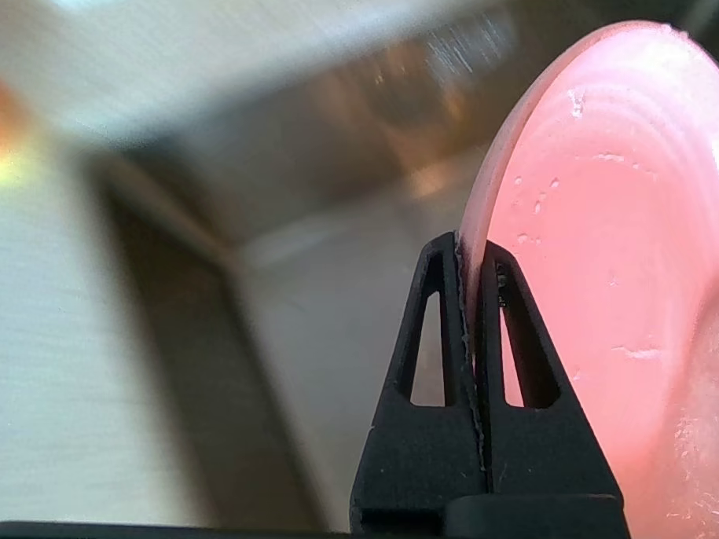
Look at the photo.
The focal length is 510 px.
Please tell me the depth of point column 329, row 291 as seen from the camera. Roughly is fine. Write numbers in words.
Forty-eight centimetres
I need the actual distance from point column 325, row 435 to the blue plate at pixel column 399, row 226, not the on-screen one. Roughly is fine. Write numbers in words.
Not in this picture
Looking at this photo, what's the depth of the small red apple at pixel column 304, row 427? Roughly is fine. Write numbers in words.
No small red apple in this image
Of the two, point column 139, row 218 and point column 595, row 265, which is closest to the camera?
Point column 595, row 265
